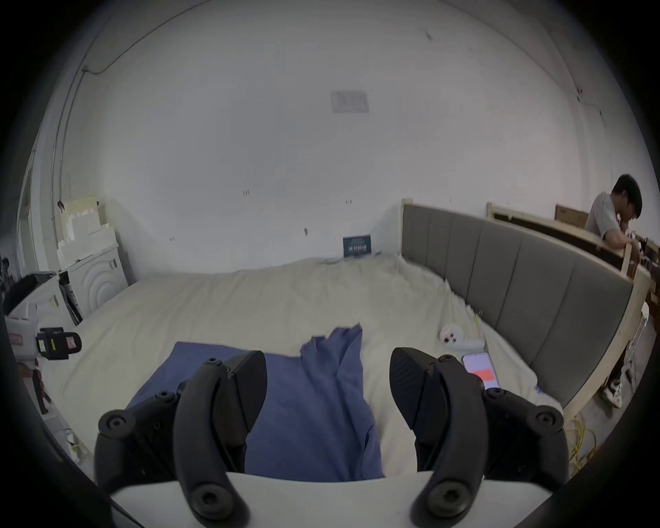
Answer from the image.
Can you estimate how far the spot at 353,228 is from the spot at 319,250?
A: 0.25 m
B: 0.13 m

A

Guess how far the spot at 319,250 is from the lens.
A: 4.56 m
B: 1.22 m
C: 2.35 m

B

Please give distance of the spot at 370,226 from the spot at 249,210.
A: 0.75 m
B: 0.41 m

A

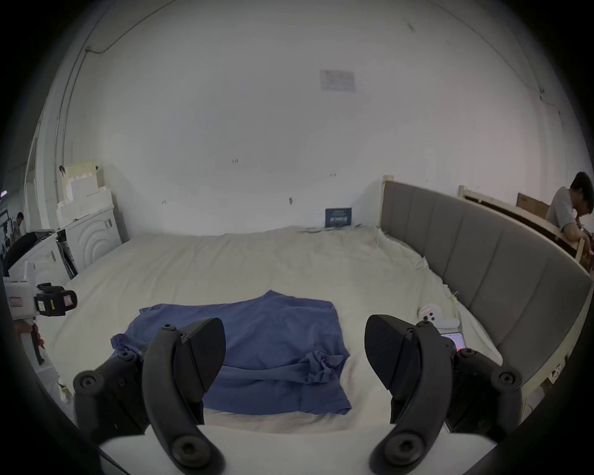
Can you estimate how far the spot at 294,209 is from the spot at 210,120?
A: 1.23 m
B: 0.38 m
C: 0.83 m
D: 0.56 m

C

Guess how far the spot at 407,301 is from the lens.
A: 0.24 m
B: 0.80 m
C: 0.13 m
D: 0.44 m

D

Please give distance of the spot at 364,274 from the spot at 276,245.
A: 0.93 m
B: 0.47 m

B

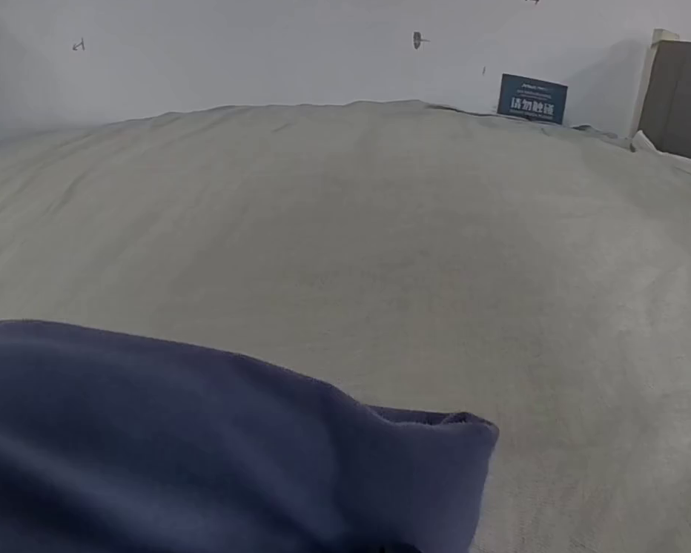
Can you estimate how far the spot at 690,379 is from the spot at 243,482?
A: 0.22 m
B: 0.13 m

A

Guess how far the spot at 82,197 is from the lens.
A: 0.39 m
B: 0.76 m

A

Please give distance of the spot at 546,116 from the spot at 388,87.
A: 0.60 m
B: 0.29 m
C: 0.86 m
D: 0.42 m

D

